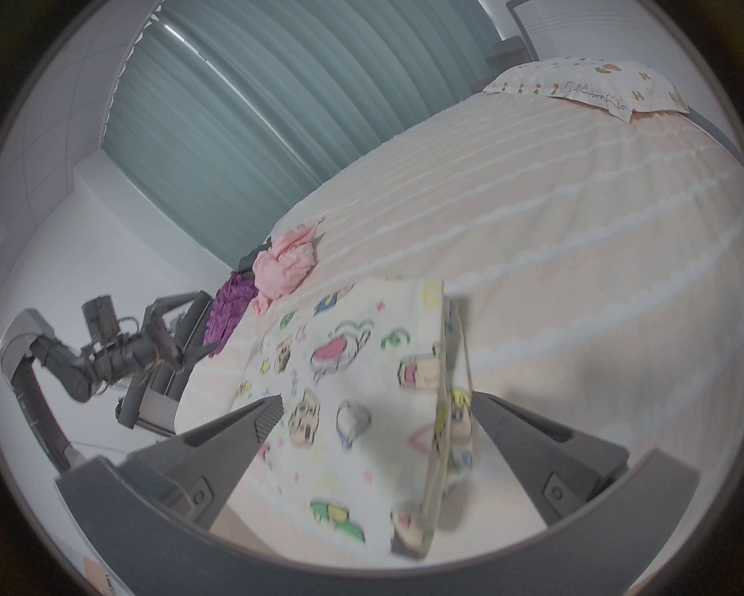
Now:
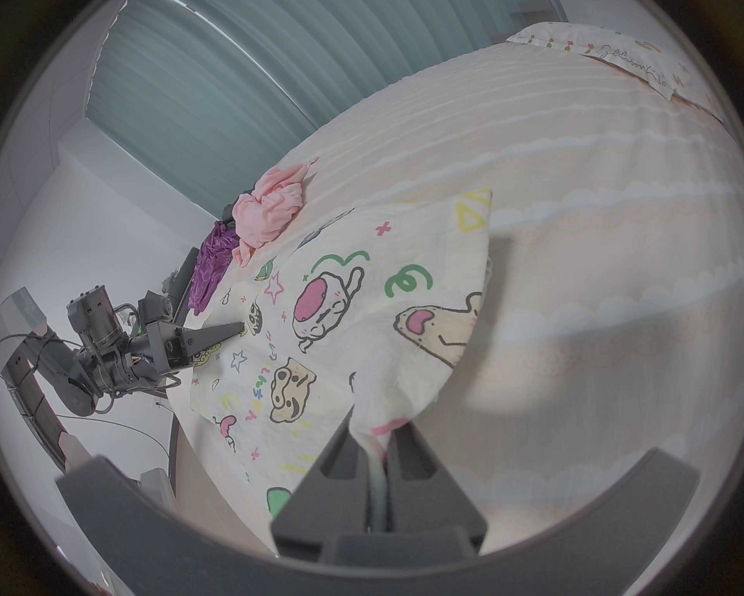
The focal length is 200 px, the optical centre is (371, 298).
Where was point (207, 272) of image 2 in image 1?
[224, 318]
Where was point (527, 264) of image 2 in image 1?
[481, 314]
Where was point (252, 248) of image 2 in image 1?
[270, 299]
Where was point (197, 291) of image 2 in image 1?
[214, 334]
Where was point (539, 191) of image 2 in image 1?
[494, 256]
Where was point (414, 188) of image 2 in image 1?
[405, 257]
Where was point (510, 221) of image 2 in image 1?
[471, 283]
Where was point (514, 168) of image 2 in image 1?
[477, 238]
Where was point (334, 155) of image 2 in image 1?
[339, 217]
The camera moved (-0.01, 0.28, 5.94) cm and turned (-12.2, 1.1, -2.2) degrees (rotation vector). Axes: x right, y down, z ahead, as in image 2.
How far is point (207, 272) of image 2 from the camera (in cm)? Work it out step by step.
Match in image 1: (224, 318)
Lens distortion: too large to triangulate
Depth ≈ 48.9 cm
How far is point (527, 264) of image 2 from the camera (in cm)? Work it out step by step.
Match in image 1: (481, 314)
Lens distortion: too large to triangulate
Depth ≈ 9.5 cm
